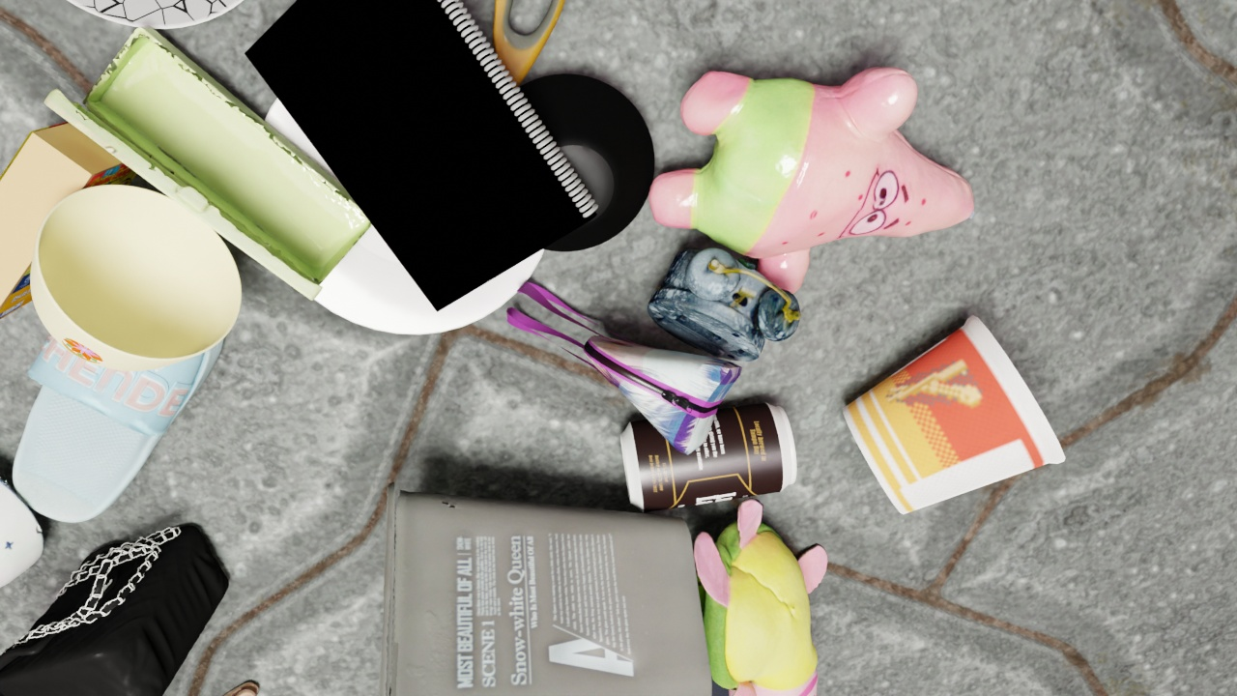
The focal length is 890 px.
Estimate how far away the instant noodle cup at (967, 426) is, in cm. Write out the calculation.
Edge pixels: (875, 475), (1026, 383)
True size ≈ 13.7 cm
Apparent size = √((1026 − 875)² + (475 − 383)²) = 177 px
Depth = focal length × true size ÷ apparent size = 890 × 13.7 ÷ 177 = 68.9 cm
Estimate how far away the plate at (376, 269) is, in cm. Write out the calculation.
Edge pixels: (265, 116), (533, 271)
True size ≈ 22.0 cm
Apparent size = √((533 − 265)² + (271 − 116)²) = 310 px
Depth = focal length × true size ÷ apparent size = 890 × 22.0 ÷ 310 = 63.2 cm
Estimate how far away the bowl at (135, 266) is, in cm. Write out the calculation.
Edge pixels: (31, 277), (240, 277)
True size ≈ 13.2 cm
Apparent size = 240 − 31 = 209 px
Depth = focal length × true size ÷ apparent size = 890 × 13.2 ÷ 209 = 56.2 cm
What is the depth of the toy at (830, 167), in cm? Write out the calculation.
Edge pixels: (648, 199), (973, 199)
True size ≈ 22.6 cm
Apparent size = 973 − 648 = 325 px
Depth = focal length × true size ÷ apparent size = 890 × 22.6 ÷ 325 = 61.9 cm
